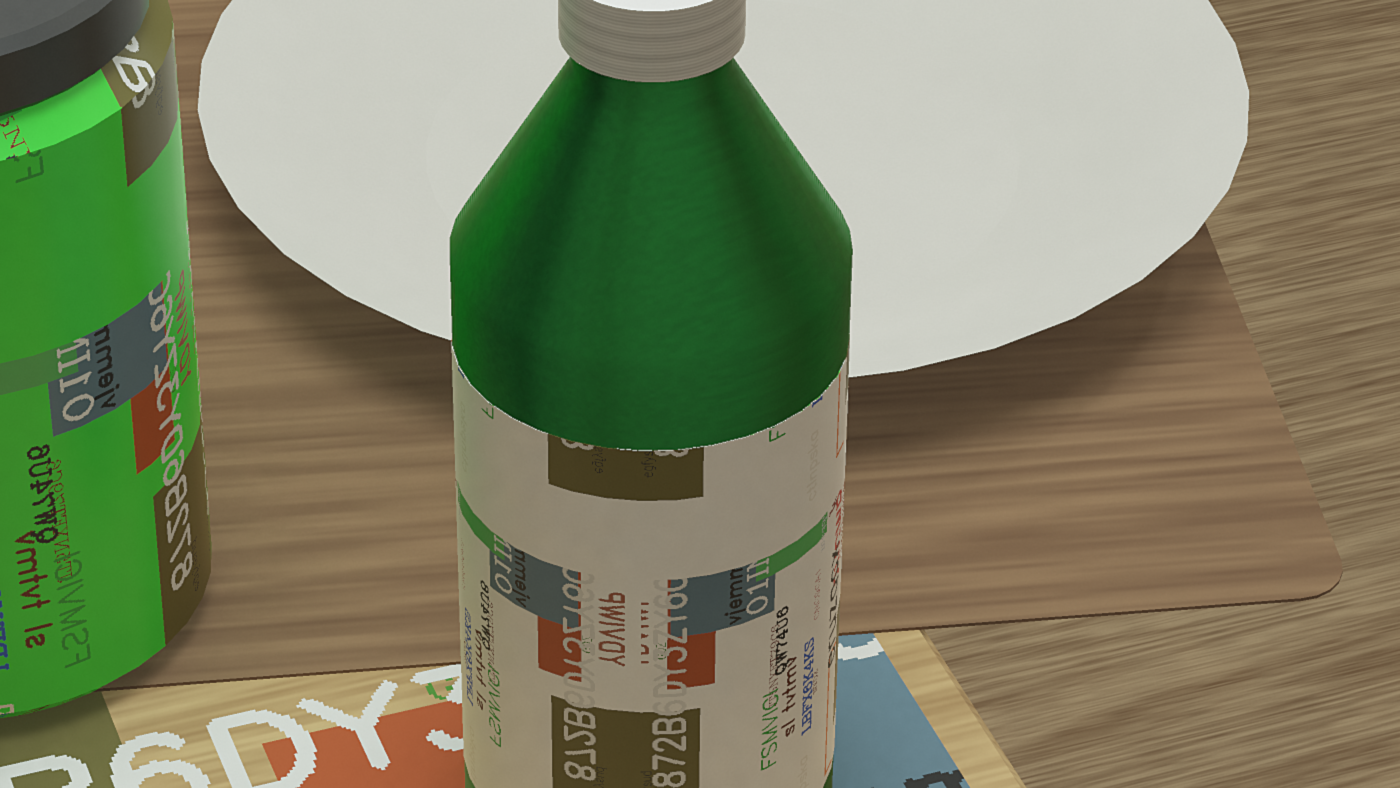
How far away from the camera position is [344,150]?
3.057ft

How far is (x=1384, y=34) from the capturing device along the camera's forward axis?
2281 mm

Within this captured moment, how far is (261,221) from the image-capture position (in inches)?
34.85

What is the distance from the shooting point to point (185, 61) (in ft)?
3.216

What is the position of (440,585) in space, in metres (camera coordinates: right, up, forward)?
(-0.050, -0.037, 0.826)

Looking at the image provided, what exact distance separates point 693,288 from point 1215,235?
1.472m

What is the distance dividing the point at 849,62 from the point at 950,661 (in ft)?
2.963

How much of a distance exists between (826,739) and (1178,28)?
263 mm

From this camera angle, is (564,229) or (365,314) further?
(365,314)

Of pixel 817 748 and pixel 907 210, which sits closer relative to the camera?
pixel 817 748

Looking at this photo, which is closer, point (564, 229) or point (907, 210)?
point (564, 229)

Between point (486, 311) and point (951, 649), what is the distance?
118.9cm

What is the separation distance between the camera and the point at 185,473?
31.13 inches

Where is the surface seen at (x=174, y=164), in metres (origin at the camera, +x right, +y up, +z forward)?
(-0.094, 0.041, 0.758)

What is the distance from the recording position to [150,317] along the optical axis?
760mm

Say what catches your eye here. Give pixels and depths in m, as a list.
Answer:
- plate (890, 103): 0.961 m

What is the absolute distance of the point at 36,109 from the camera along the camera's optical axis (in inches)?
28.38

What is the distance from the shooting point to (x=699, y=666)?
0.716m
